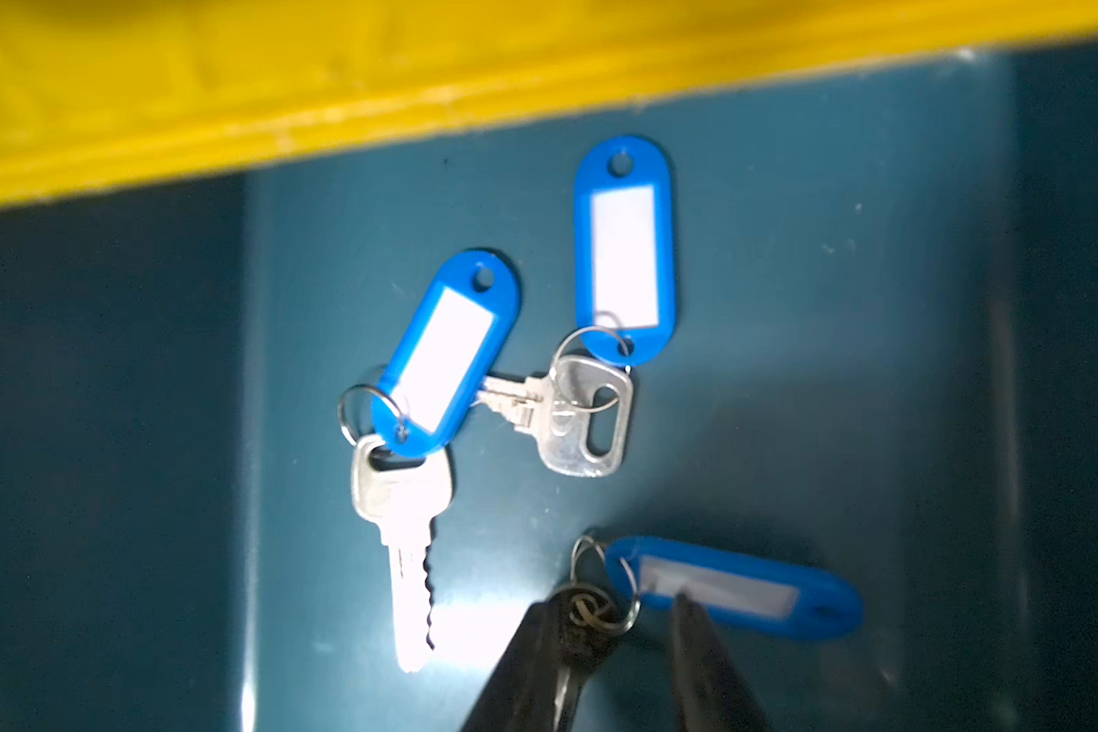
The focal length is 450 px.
Query: How far away from the viewer does the blue-tagged key located at 467,311 sit? Answer in m. Return JSON.
Result: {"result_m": 0.112}
Query: How far away from the viewer does the blue tag located at 623,174 sit? Answer in m. Return JSON.
Result: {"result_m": 0.111}
Query: How broad is the blue tag located at 623,174? Answer in m. Return JSON.
Result: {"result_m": 0.023}
Query: The blue tag located at 623,174 — how long is it? Answer in m. Return JSON.
Result: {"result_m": 0.052}
Query: I'd like the real length of the blue-tagged key located at 467,311, please. Answer in m. Return JSON.
Result: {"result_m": 0.052}
Query: Find the true width of the blue-tagged key located at 467,311. Answer in m. Return JSON.
Result: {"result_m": 0.022}
